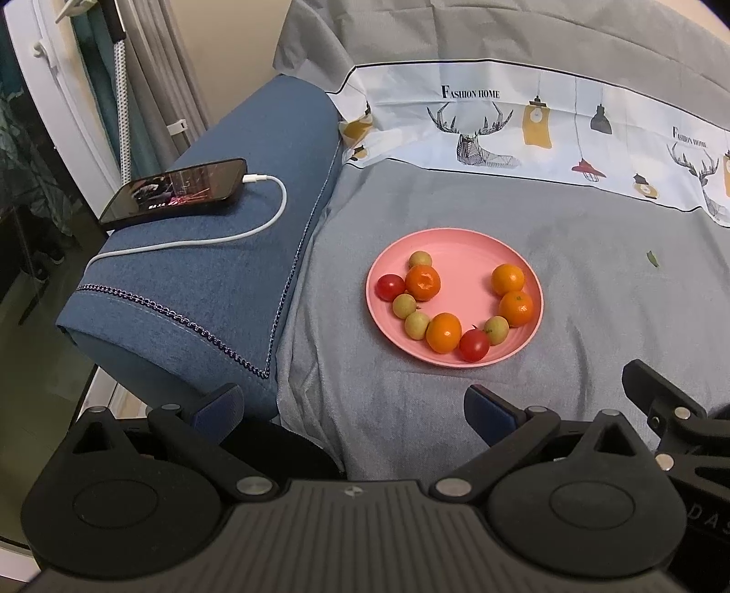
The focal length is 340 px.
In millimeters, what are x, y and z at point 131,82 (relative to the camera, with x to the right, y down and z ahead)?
(-520, -515, 525)

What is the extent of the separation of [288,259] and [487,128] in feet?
1.686

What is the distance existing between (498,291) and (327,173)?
0.331 meters

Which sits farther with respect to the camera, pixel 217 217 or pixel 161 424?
pixel 217 217

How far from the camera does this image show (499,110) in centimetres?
56.7

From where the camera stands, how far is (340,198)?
1.702ft

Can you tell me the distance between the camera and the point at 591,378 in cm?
28.7

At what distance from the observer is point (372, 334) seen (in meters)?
0.358

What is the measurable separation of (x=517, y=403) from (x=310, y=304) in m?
0.238

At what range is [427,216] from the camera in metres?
0.479

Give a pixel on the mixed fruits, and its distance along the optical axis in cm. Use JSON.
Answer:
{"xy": [445, 332], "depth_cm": 32.2}

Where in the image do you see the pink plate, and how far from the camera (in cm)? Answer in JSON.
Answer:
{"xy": [479, 247], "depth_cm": 40.9}

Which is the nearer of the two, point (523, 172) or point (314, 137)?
point (314, 137)

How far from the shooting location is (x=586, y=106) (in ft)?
1.703

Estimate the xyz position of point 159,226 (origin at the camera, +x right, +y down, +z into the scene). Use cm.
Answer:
(-18.1, -7.2, 27.0)

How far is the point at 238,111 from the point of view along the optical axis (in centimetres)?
46.2

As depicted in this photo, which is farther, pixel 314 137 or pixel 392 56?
pixel 392 56

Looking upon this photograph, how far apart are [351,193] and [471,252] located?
0.222 m

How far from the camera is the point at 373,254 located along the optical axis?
1.407 ft
